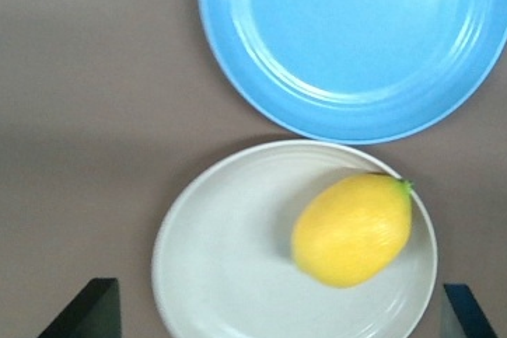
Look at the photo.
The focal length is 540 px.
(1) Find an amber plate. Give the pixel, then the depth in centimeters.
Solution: not visible
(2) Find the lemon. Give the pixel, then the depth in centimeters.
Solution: <352, 229>, 33.1 centimeters
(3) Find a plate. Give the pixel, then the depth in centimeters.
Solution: <214, 324>, 39.0 centimeters
